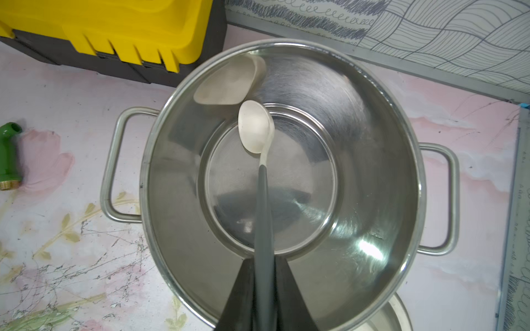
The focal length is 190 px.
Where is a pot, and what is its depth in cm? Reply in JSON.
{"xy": [328, 238], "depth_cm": 30.9}
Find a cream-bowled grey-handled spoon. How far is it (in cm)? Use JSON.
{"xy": [254, 119], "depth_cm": 27.5}
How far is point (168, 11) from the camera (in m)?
0.176
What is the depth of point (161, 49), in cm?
19.7
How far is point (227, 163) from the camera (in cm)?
33.7
